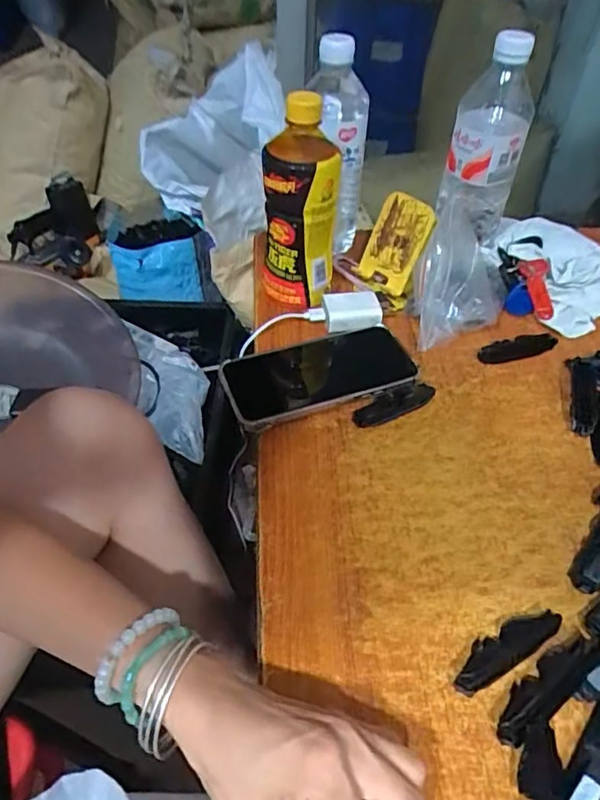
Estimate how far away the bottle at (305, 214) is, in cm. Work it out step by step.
Endpoints: (301, 89), (301, 312)
Actual size: about 20.9 cm
Size in pixels = 312 - 89 = 223 px
Focal length: about 570 px
Depth = focal length * actual size / size in pixels = 570 * 20.9 / 223 = 53.4 cm
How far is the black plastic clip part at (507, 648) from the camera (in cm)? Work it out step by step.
Endpoints: (453, 686), (557, 613)
Actual size: about 7.7 cm
Size in pixels = sqrt((557 - 453)^2 + (686 - 613)^2) = 127 px
Depth = focal length * actual size / size in pixels = 570 * 7.7 / 127 = 34.6 cm
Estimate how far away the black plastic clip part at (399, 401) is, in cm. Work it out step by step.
Endpoints: (352, 420), (434, 388)
Actual size: about 7.6 cm
Size in pixels = sqrt((434 - 352)^2 + (420 - 388)^2) = 88 px
Depth = focal length * actual size / size in pixels = 570 * 7.6 / 88 = 49.2 cm
